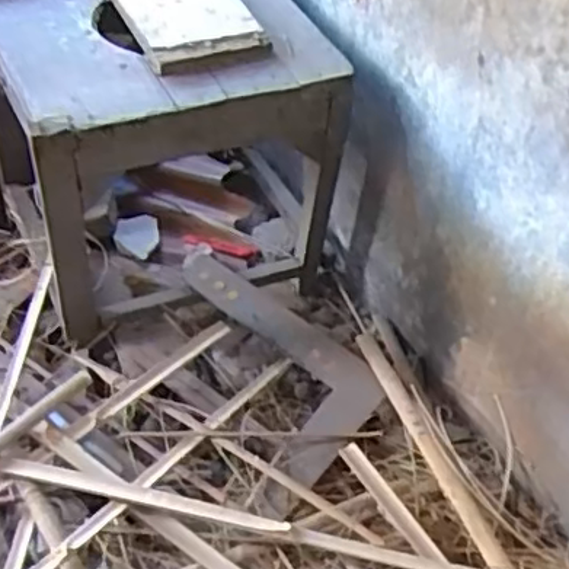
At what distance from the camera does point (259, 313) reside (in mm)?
1250

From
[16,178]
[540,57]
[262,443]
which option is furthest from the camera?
[16,178]

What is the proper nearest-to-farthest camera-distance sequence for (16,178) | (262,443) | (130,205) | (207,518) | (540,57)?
(540,57) < (207,518) < (262,443) < (16,178) < (130,205)

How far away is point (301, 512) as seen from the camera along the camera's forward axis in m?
1.05

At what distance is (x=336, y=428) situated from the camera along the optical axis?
1.17m

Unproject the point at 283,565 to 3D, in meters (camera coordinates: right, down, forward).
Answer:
(-0.002, 0.349, 1.001)

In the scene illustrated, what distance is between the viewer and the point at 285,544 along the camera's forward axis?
1.01m

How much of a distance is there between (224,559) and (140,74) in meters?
0.61

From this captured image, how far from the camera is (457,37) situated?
0.94m

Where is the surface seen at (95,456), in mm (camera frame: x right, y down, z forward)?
(-252, 229, 1080)

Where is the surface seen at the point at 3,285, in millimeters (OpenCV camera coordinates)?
(-421, 3, 1229)

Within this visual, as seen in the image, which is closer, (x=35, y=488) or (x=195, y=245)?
(x=35, y=488)

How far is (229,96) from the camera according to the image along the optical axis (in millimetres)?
1023

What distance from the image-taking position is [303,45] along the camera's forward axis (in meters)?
1.10

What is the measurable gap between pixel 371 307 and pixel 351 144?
0.26 m

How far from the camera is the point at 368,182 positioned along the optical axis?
1.26 meters

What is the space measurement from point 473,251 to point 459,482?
11.92 inches

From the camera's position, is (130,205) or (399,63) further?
(130,205)

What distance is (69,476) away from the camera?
1.03m

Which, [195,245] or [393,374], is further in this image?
[195,245]

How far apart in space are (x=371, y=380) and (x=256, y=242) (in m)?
0.35

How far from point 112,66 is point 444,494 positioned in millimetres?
690

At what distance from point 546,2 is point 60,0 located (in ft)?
2.12
